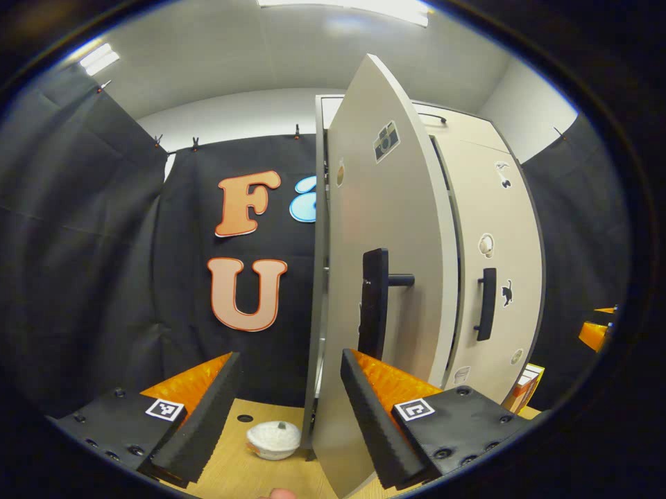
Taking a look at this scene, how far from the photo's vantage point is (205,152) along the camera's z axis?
93.6 centimetres

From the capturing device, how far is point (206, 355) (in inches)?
30.95

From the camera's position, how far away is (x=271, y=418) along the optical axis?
0.64m

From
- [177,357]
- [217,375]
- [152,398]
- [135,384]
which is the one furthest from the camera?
[177,357]

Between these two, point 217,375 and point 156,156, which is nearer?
point 217,375

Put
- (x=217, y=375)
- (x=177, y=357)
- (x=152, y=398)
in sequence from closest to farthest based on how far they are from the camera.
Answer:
(x=152, y=398)
(x=217, y=375)
(x=177, y=357)

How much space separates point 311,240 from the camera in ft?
2.83

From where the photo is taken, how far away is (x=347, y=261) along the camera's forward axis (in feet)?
1.06

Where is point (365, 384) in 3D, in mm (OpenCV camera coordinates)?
(21, 80, 97)

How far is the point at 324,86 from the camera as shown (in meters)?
1.46

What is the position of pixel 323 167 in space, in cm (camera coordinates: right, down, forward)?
(-1.4, -19.4, 43.5)

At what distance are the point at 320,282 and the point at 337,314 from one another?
0.08m

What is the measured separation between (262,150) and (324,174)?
0.72 metres

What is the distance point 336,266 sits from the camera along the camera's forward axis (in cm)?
36.8

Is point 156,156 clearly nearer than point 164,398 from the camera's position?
No

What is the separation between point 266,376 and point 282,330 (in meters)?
0.27

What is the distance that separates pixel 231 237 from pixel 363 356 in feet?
2.80

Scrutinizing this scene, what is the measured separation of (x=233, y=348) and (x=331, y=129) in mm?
960

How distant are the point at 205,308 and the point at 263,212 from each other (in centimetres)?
53.9

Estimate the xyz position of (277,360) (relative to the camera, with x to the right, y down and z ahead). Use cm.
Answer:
(-20.7, 52.0, 78.6)

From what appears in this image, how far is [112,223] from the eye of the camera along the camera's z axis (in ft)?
1.62

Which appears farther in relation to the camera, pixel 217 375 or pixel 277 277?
pixel 277 277

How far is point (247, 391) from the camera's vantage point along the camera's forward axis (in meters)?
0.77
